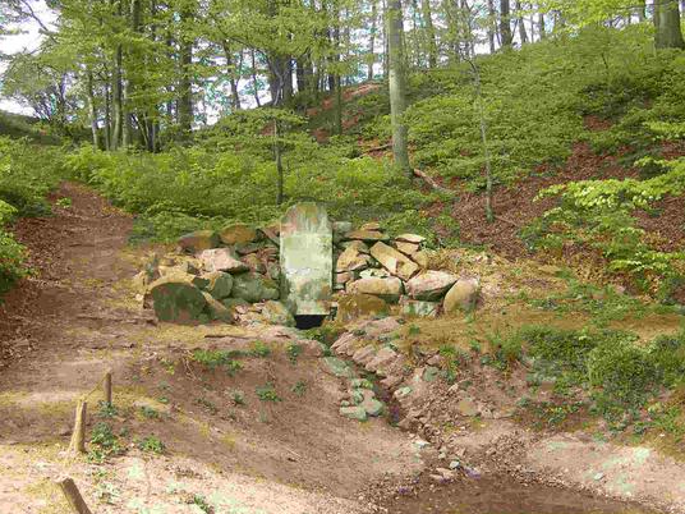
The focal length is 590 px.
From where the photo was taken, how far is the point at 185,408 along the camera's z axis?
6.57m

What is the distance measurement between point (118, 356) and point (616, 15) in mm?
8555

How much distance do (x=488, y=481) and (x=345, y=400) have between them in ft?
7.48

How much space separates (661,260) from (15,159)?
49.7 ft

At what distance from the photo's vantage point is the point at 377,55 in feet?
60.9

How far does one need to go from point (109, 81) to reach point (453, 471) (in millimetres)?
18321

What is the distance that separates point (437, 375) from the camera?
8.18 metres

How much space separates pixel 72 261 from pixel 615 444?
9.46 metres

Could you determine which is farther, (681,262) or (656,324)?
(681,262)

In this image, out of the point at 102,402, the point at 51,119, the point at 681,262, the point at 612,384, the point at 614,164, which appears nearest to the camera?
the point at 102,402

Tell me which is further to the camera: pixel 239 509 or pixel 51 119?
pixel 51 119

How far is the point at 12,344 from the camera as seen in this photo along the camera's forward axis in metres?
7.48

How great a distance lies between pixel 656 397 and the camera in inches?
267

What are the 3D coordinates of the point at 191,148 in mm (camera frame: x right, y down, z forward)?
(-4213, -3008, 16669)

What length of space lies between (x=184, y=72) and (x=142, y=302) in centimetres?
968

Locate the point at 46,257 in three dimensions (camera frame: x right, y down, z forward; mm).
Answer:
(-5354, 12, 10901)

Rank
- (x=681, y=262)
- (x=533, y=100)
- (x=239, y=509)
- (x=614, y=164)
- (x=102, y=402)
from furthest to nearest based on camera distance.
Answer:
(x=533, y=100) → (x=614, y=164) → (x=681, y=262) → (x=102, y=402) → (x=239, y=509)

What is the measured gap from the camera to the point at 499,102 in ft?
45.6

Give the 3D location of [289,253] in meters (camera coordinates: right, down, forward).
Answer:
(-1.02, -0.06, 11.47)

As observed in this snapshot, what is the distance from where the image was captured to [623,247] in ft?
32.2

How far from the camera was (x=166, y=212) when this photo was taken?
1361 centimetres

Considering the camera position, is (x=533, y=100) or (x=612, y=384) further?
(x=533, y=100)

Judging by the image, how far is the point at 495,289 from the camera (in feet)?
33.7
